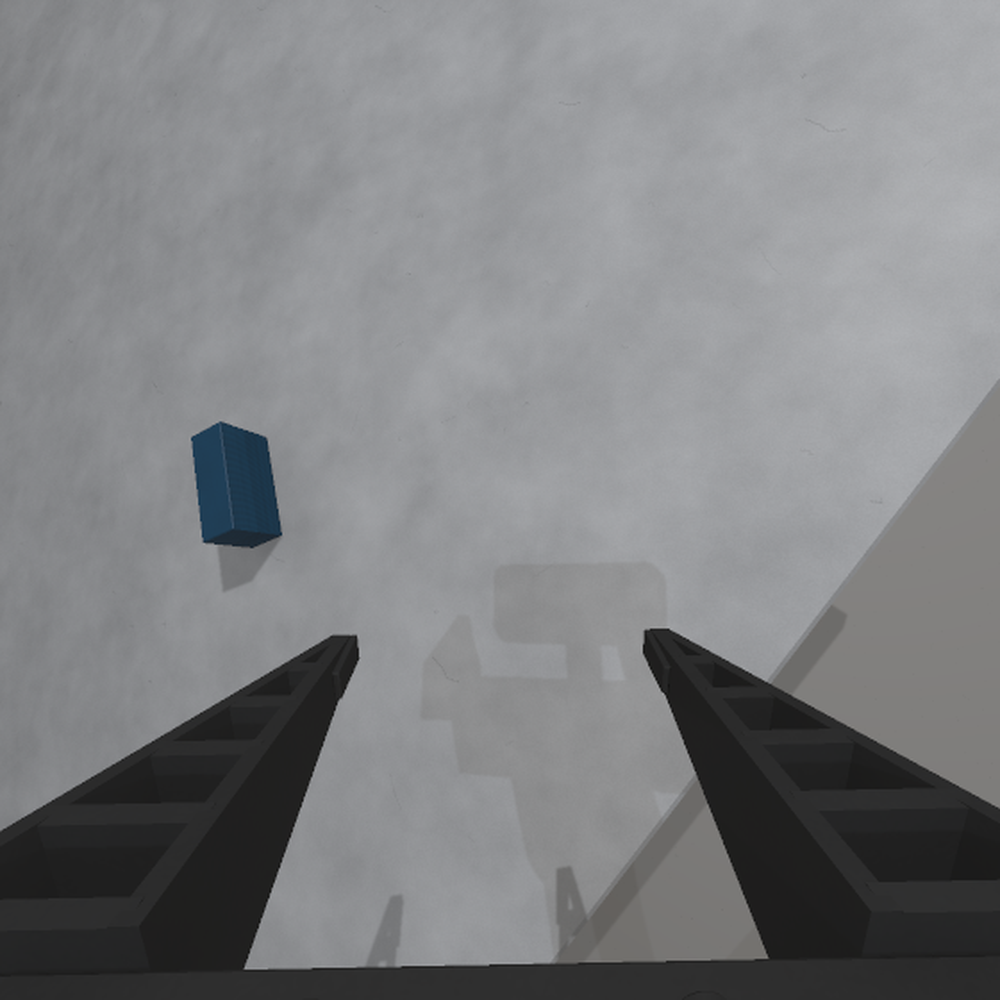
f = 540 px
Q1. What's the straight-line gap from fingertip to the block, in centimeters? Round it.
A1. 26 centimeters

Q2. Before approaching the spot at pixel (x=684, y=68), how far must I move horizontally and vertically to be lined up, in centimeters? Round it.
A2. 10 centimeters to the right and 21 centimeters up

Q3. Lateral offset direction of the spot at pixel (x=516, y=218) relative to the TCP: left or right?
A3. right

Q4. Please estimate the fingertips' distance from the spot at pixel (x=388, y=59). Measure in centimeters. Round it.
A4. 43 centimeters

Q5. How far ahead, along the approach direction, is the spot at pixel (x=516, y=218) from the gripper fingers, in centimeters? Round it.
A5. 24 centimeters

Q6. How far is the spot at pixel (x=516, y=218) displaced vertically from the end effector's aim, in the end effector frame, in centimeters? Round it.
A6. 14 centimeters up

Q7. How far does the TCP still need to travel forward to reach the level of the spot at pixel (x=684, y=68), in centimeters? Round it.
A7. 23 centimeters

